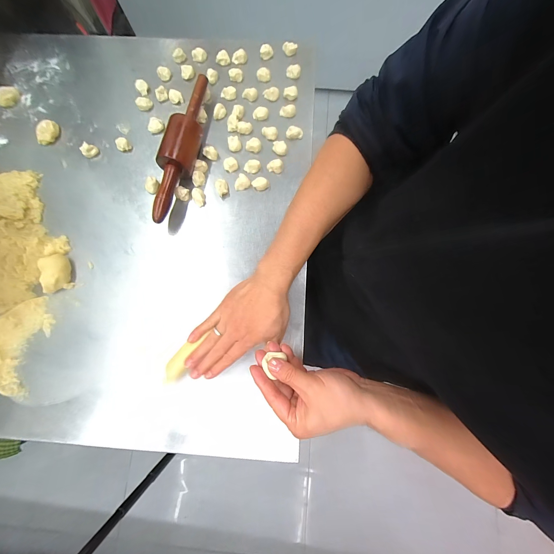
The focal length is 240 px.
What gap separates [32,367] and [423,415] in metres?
0.586

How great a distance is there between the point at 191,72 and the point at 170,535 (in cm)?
160.7

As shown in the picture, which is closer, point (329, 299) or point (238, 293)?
point (238, 293)

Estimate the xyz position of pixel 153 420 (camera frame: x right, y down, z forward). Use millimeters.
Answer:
(-194, 226, 382)

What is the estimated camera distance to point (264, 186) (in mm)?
448

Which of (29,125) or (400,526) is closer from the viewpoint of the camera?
(29,125)

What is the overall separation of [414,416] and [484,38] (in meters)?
0.374

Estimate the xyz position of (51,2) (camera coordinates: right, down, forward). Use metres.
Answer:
(-0.584, -0.712, 0.631)

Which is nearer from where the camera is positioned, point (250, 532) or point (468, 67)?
point (468, 67)

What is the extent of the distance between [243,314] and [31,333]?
36.9 centimetres

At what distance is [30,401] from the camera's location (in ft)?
1.265

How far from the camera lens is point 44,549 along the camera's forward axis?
3.259 feet

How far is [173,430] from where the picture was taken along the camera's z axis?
37.8 cm

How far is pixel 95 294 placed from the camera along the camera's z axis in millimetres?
418

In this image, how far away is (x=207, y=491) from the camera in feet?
3.877

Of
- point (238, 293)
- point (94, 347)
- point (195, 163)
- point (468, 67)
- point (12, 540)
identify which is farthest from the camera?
point (12, 540)

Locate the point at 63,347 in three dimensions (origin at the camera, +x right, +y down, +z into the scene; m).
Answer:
(-0.355, 0.117, 0.405)

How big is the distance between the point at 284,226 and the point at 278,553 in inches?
55.65

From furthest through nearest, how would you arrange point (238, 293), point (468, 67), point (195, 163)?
point (195, 163), point (238, 293), point (468, 67)

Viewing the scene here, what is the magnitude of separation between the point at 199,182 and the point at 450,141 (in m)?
0.382

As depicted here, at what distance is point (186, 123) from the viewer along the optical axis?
16.56 inches

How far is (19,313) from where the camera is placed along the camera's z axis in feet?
1.325

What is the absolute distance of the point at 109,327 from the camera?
410 millimetres
